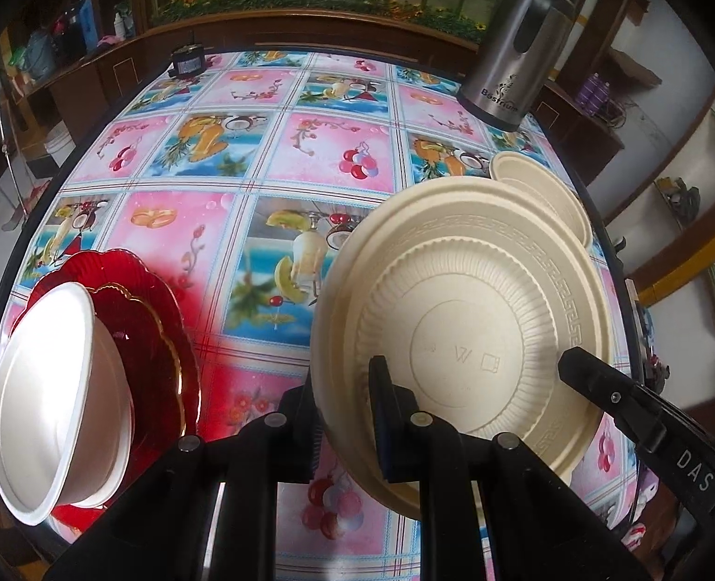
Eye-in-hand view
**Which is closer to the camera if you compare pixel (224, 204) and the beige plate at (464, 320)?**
beige plate at (464, 320)

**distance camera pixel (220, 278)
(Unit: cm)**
20.0

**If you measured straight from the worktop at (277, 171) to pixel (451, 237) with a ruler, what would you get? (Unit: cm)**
19.2

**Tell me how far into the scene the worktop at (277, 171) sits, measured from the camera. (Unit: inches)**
10.0

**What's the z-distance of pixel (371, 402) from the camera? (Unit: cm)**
9.3

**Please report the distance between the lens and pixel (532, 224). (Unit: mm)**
120

